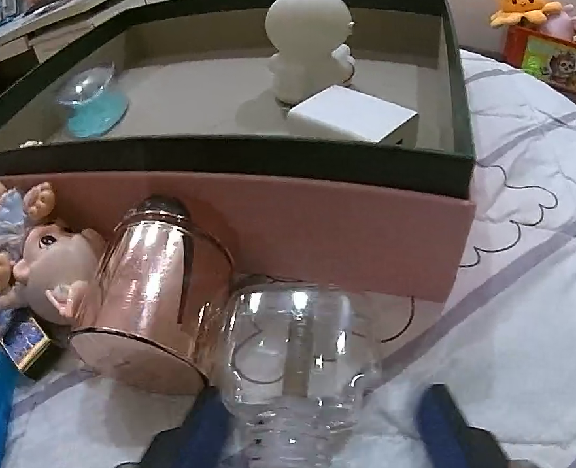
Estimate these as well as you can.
point-to-point distance pixel <187, 85>–pixel <316, 425> (cm) ... 26.2
straight-line distance the white block seen at <355, 117> to pixel <119, 448> (cm) ... 16.4
estimated 3D distance, pixel <162, 353> to pixel <384, 64> (cm) ... 25.6
